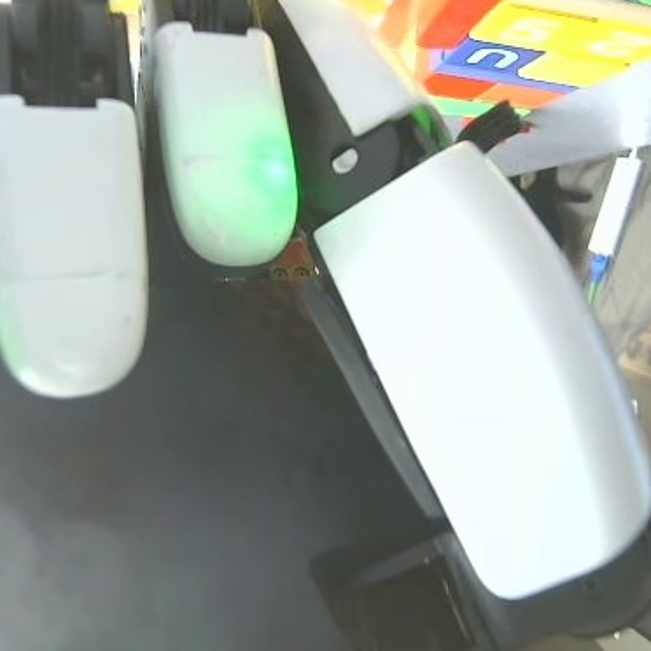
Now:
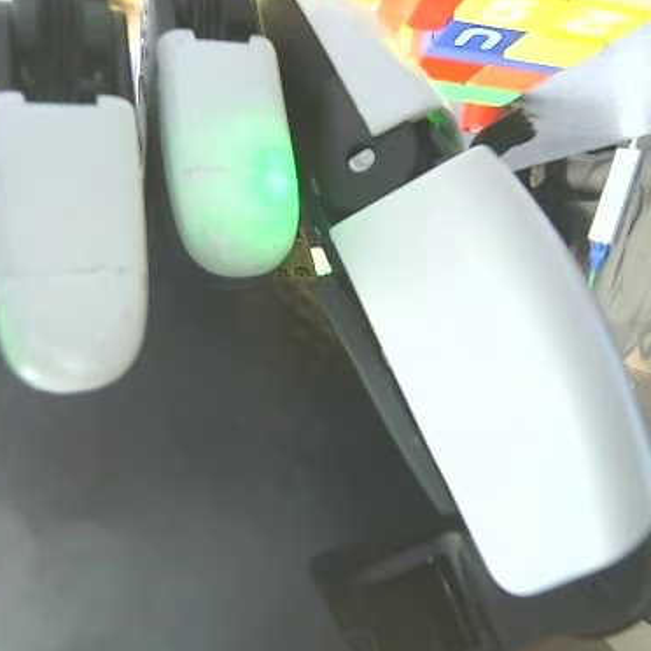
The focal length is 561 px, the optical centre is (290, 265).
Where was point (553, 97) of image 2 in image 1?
[558, 109]
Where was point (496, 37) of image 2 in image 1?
[512, 56]
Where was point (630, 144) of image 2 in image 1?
[631, 153]
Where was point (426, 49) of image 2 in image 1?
[434, 67]
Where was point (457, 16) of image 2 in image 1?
[473, 35]
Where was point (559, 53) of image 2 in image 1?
[578, 73]
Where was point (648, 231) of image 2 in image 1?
[639, 234]
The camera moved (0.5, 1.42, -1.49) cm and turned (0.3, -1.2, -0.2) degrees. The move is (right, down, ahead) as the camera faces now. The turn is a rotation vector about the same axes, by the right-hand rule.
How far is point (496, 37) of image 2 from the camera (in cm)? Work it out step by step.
Match in image 1: (512, 56)
Lens distortion: small
Without the rotation = (512, 56) rotated by (-0.3, 1.2, 0.2) degrees = (526, 58)
Parallax in x = 526 − 496 = 30 px
Pixels from centre = 526 − 290 = 236 px
Depth = (focal length × move right − pixels from centre × move ahead) / parallax = (561 × 0.5 − 236 × (-1.49)) / 30 = (280.5 − (-351.64)) / 30 = 632.14 / 30 = 21.1 cm
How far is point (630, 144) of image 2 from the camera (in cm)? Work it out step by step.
Match in image 1: (631, 153)
Lens distortion: too large to triangulate
Depth by eye ≈ 50.2 cm
